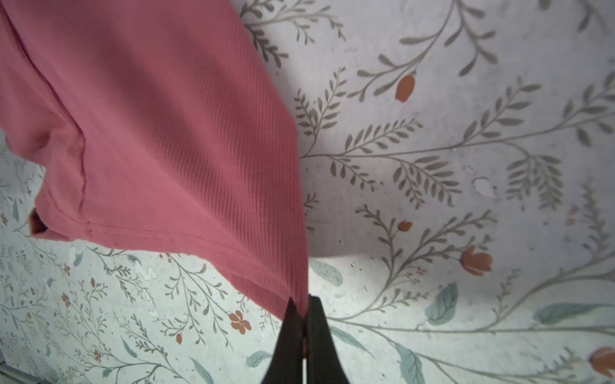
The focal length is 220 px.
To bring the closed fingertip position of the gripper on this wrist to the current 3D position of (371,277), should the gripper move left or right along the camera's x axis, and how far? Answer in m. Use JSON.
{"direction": "right", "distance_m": 0.037}

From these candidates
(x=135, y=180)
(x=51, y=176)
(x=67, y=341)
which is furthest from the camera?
(x=67, y=341)

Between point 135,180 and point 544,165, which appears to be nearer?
point 544,165

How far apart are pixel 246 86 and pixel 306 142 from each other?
4.3cm

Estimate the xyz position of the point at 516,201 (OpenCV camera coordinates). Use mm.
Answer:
(87, 6, 89)

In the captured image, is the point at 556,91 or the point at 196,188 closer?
the point at 556,91

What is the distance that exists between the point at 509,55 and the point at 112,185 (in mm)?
259

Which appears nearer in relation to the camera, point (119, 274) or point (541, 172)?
point (541, 172)

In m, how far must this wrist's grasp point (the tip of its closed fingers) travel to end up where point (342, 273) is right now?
0.036

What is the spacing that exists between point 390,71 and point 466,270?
9.3 centimetres

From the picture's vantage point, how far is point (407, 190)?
104mm

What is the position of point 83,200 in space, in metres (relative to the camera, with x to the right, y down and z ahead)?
(-0.201, 0.012, 0.194)

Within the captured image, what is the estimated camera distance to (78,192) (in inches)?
7.56

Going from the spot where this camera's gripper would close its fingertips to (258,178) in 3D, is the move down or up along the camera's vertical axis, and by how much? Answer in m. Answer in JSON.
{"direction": "up", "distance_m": 0.055}

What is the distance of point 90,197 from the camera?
0.622 feet

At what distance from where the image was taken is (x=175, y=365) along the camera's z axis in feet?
0.656

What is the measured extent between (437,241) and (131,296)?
26.8 centimetres

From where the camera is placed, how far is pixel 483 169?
9.1 centimetres

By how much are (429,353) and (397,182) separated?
8.5 centimetres

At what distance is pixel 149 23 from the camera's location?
123 millimetres

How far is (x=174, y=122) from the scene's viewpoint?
124mm

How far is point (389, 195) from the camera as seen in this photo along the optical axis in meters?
0.107

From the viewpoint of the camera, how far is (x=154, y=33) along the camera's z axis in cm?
12.2

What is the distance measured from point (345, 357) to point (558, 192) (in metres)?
0.130

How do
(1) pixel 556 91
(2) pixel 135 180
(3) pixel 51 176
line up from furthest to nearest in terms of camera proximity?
(3) pixel 51 176
(2) pixel 135 180
(1) pixel 556 91

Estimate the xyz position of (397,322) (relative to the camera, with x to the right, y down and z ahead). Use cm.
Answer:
(4.9, 6.8, 11.5)

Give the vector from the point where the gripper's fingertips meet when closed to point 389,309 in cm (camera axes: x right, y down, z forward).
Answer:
(4.6, 1.2, 2.1)
